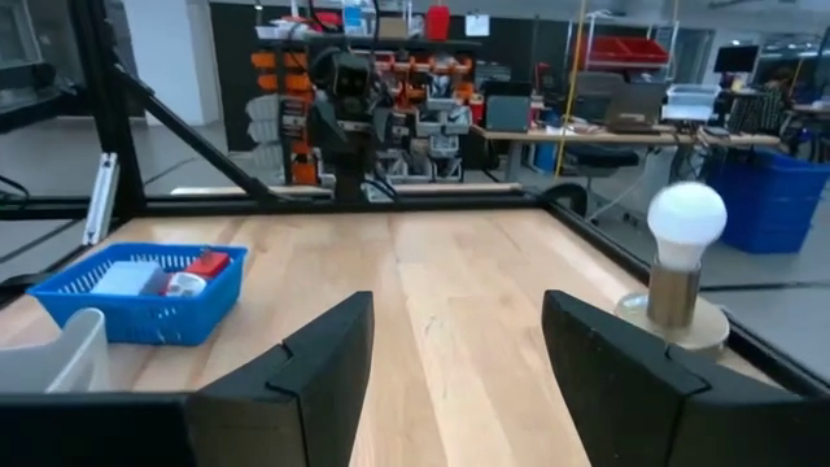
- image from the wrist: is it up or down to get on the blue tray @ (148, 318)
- That's a move down.
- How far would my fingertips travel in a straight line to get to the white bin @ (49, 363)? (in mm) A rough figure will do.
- I'd put it at 331 mm.
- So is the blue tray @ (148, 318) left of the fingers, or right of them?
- I'd say left.
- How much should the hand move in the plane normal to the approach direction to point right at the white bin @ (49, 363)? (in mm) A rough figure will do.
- Move the gripper 268 mm to the left and 131 mm down.
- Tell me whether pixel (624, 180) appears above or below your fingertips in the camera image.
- In the camera image, pixel (624, 180) is above the fingertips.
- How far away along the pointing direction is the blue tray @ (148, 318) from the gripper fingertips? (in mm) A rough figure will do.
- That'd be 214 mm.
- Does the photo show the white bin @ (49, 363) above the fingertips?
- No.
